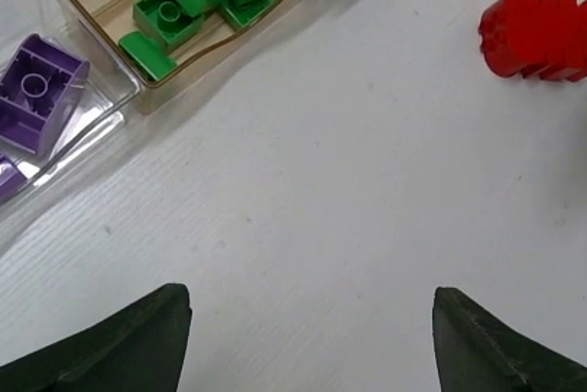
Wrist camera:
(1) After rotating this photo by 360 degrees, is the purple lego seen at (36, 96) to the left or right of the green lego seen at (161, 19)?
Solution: left
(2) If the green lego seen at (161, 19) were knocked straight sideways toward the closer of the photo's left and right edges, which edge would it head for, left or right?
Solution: left
